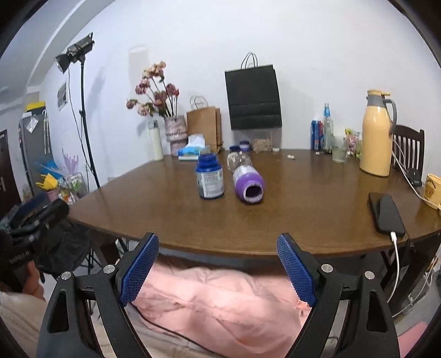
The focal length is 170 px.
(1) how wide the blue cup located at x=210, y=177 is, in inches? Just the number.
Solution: 2.4
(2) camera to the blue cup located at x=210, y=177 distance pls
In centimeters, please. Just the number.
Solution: 37.8
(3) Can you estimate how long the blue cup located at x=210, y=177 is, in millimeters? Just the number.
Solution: 104
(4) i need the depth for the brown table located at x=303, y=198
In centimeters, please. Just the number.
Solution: 34.8
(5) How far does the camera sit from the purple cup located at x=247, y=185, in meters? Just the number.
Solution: 0.341
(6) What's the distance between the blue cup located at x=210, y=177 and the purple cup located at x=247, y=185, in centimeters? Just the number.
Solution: 8.8
